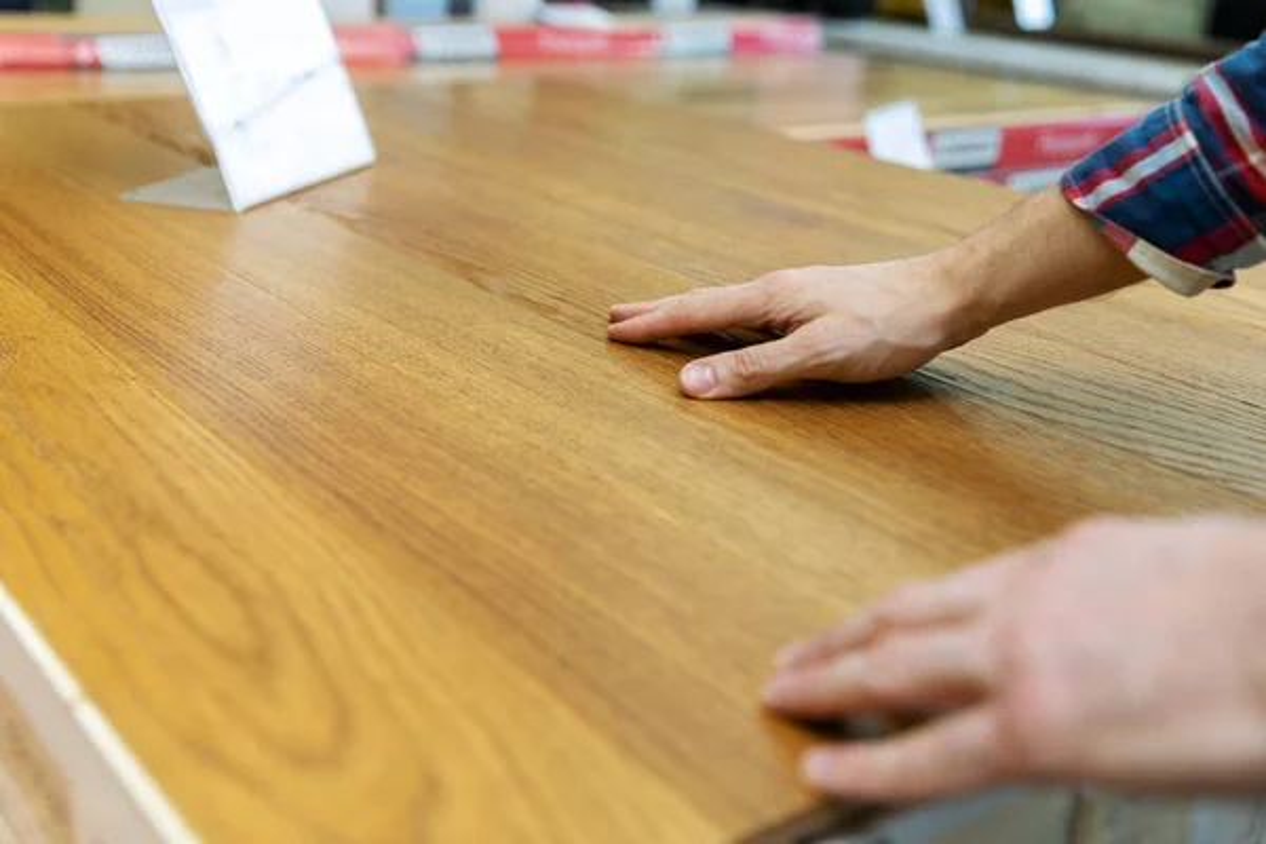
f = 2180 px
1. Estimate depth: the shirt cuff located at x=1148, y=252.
119.2 cm
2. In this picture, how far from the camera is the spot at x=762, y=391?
125.3 cm
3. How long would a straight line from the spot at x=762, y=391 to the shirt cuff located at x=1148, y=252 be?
22.9 cm
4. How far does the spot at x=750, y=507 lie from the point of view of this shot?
110.7 cm
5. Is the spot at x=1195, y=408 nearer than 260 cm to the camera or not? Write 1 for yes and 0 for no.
1
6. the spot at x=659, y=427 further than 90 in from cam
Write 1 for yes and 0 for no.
0
